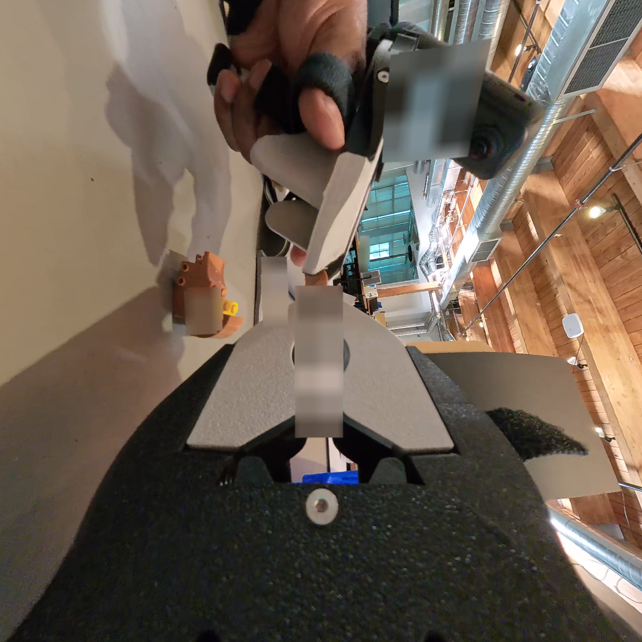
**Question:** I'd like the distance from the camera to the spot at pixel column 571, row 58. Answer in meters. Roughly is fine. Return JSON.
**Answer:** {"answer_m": 2.0}

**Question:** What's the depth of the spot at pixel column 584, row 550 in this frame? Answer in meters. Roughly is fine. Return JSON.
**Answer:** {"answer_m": 2.7}

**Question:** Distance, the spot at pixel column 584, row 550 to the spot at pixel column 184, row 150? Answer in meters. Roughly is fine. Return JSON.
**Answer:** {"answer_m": 4.4}

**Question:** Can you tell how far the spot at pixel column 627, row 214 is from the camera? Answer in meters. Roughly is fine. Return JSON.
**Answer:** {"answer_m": 2.7}

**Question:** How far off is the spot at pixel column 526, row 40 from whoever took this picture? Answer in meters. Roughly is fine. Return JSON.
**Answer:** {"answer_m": 3.4}

